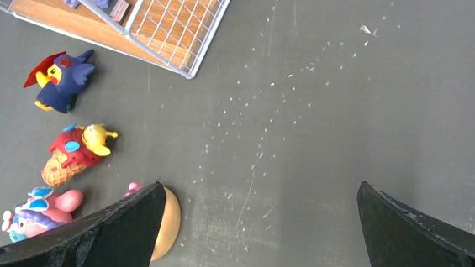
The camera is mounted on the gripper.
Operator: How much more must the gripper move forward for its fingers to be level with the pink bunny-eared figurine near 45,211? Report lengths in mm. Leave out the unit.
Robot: 59
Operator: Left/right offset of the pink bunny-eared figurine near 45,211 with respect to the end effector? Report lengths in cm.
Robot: left 19.0
